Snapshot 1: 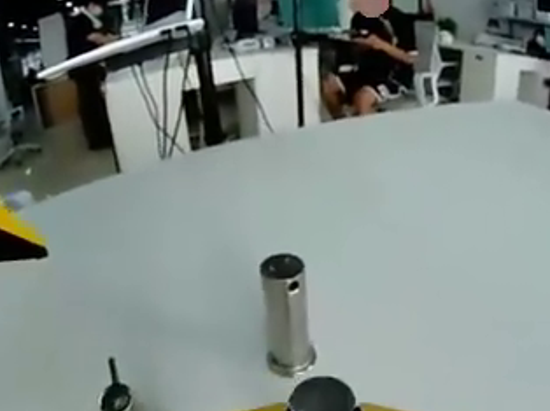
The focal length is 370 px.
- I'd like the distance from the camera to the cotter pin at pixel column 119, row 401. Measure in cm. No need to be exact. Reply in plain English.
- The estimated depth of the cotter pin at pixel column 119, row 401 from the camera is 10 centimetres.
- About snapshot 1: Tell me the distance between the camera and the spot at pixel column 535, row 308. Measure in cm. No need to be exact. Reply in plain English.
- Seen from the camera, the spot at pixel column 535, row 308 lies at a depth of 19 centimetres.
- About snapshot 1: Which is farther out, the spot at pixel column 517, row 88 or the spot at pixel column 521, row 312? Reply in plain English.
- Checking the spot at pixel column 517, row 88 against the spot at pixel column 521, row 312, the farther from the camera turns out to be the spot at pixel column 517, row 88.
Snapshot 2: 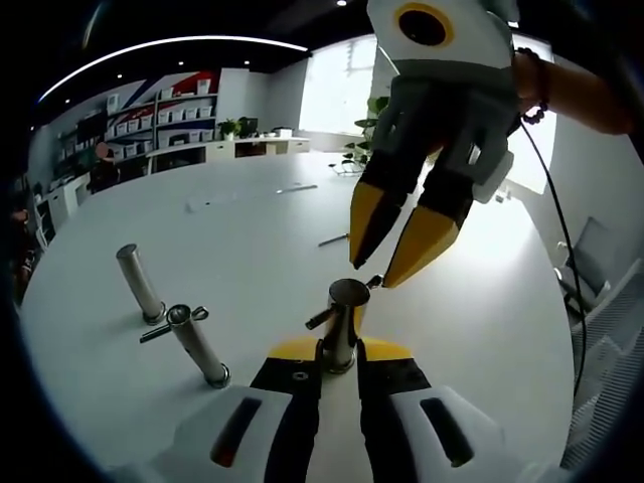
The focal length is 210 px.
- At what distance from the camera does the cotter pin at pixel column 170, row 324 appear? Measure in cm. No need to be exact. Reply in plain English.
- From the viewpoint of this photo, the cotter pin at pixel column 170, row 324 is 7 centimetres away.
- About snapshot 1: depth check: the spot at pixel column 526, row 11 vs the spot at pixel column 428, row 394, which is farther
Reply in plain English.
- Depth comparison of the spot at pixel column 526, row 11 and the spot at pixel column 428, row 394: the farther is the spot at pixel column 526, row 11.
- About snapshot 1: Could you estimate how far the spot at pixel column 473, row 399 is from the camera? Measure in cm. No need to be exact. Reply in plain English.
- In camera coordinates, the spot at pixel column 473, row 399 has a depth of 15 centimetres.
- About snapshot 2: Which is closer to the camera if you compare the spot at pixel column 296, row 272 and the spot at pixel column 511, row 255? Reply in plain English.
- Of the spot at pixel column 296, row 272 and the spot at pixel column 511, row 255, the camera is closer to the spot at pixel column 296, row 272.
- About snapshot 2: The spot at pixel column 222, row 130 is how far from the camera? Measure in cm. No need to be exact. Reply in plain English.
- The camera's distance to the spot at pixel column 222, row 130 comes out to 262 centimetres.
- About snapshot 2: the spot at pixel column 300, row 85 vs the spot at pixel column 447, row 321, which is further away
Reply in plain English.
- Out of the spot at pixel column 300, row 85 and the spot at pixel column 447, row 321, the one further from the camera is the spot at pixel column 300, row 85.
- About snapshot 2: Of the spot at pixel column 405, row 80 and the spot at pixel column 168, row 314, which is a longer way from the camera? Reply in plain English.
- As for the spot at pixel column 405, row 80 and the spot at pixel column 168, row 314, the farther away is the spot at pixel column 405, row 80.
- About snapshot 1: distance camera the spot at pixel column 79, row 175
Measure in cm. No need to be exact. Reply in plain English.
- The depth of the spot at pixel column 79, row 175 is 263 centimetres.
